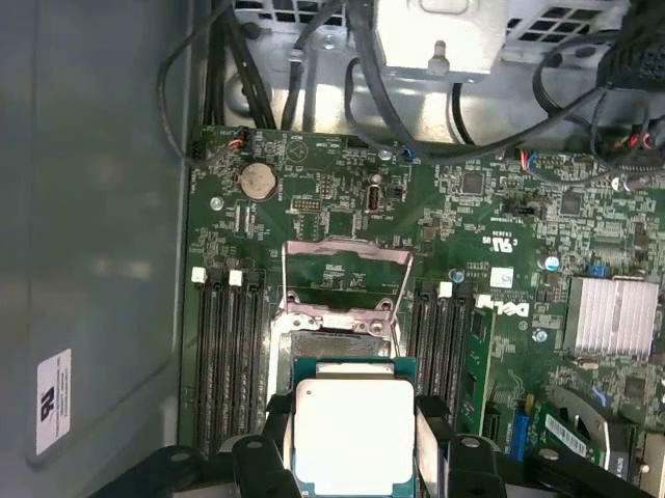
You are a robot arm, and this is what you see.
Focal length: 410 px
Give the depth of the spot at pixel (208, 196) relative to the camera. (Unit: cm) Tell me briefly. 23.9cm.
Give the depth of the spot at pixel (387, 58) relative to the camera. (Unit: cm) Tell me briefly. 15.3cm.
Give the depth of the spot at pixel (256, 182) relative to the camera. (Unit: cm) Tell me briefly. 23.2cm.
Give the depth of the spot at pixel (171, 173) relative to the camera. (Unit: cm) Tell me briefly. 21.6cm.
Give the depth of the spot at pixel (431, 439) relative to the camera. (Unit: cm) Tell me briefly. 11.6cm.
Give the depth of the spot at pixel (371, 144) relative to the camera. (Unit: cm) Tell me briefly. 21.7cm.
